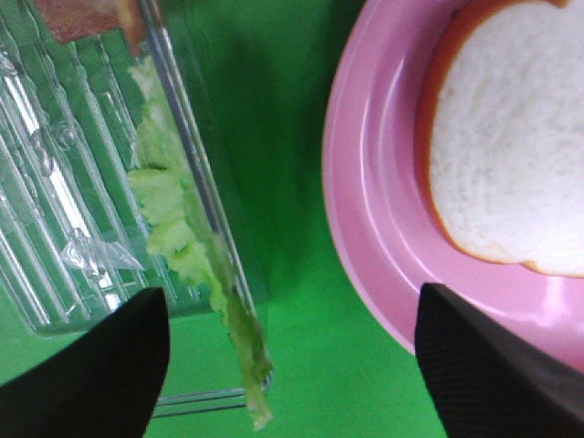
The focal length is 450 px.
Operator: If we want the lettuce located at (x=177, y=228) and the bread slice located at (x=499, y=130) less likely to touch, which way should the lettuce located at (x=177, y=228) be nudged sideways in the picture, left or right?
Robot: Left.
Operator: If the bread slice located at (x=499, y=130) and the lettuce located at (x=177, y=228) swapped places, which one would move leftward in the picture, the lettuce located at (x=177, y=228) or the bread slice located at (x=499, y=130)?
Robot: The bread slice.
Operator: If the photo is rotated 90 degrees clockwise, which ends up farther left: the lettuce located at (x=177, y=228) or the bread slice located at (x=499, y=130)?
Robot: The lettuce.
